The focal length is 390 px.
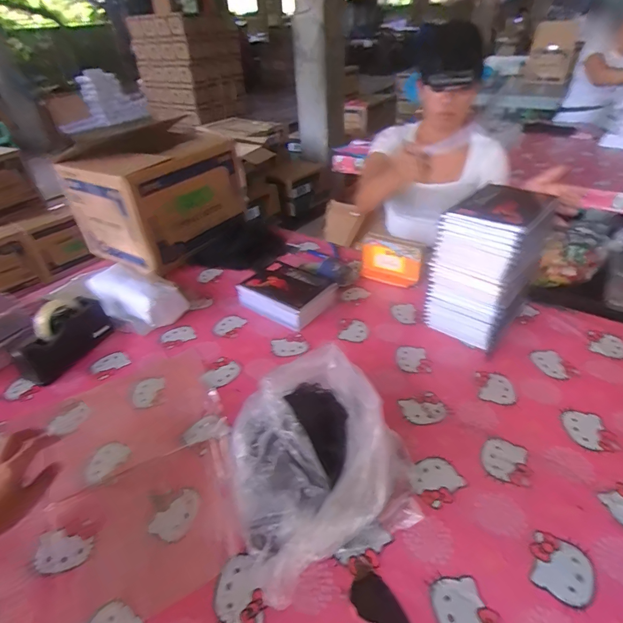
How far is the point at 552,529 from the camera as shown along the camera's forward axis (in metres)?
0.546

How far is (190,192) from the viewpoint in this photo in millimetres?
1174

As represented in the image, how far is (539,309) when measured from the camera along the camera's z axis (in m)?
0.964

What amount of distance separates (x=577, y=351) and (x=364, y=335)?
449 mm

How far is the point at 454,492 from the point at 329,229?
224.8cm

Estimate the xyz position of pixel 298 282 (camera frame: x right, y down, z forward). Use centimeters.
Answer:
(-3.4, -7.3, 99.2)

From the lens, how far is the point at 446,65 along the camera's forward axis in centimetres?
102.3

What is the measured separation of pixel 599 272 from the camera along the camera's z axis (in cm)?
191.6

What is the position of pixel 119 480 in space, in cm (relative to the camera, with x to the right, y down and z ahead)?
(-32.4, 28.5, 65.4)

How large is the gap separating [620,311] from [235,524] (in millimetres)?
2074

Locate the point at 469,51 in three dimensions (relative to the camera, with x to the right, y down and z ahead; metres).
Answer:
(0.409, -0.674, 1.007)

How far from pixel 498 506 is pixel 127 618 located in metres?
0.527

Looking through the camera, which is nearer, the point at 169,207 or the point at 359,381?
the point at 359,381

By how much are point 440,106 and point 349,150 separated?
115.8cm

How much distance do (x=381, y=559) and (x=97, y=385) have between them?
0.669 m

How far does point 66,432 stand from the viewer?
734 millimetres

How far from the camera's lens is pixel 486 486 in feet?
1.982

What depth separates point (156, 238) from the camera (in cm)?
119.8

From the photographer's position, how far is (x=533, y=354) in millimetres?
821

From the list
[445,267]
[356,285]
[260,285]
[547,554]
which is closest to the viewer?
[547,554]

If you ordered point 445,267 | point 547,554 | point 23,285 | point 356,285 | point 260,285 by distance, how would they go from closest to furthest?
1. point 547,554
2. point 445,267
3. point 260,285
4. point 356,285
5. point 23,285

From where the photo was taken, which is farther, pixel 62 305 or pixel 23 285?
pixel 23 285

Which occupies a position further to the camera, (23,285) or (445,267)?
(23,285)
